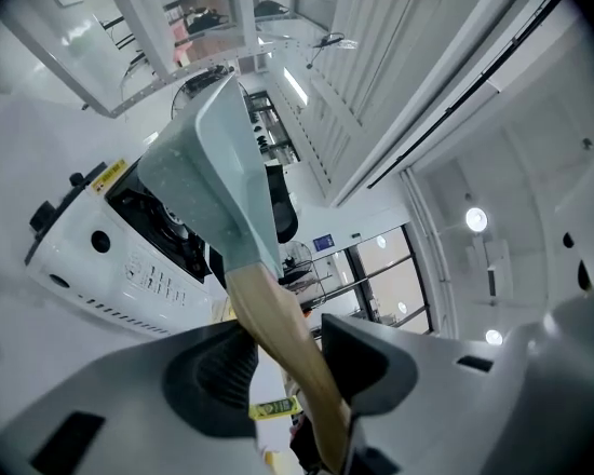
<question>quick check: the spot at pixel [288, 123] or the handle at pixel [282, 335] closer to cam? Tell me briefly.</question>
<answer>It looks like the handle at pixel [282, 335] is nearer.</answer>
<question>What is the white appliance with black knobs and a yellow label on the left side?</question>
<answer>It looks like a portable gas stove.</answer>
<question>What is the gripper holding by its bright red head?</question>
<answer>The head isn't bright red; the gripper is holding a spatula-like utensil with a pale grey-green head.</answer>
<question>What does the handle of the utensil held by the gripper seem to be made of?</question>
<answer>Wood</answer>
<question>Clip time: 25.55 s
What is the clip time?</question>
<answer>25.55 s</answer>
